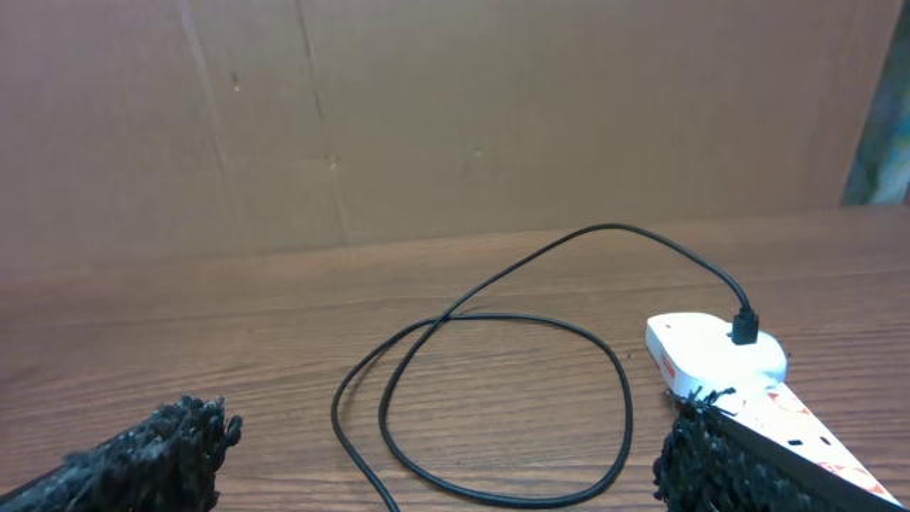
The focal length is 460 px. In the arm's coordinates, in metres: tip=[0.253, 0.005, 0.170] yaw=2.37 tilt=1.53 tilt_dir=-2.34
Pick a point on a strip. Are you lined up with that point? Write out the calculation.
Strip: at (711, 357)
Going straight down, the gripper lands: below the picture
Offset right in the picture ≈ 0.153 m
Offset up in the picture ≈ 0.163 m
Picture right, in the arm's axes = (cos(yaw), sin(yaw)) = (cos(2.37), sin(2.37)) = (-0.717, 0.697)
Picture up, in the arm's axes = (-sin(yaw), cos(yaw)) = (-0.697, -0.717)
Move = offset right × picture right + offset up × picture up = 0.153 × (-0.717, 0.697) + 0.163 × (-0.697, -0.717) = (-0.223, -0.010) m
New position = tip + move = (0.253, 0.005) + (-0.223, -0.010) = (0.030, -0.005) m
Distance to move = √((-0.223)² + (-0.010)²) = 0.223 m
Lined up (within 0.02 m)? 0.223 ≥ 0.02, so no
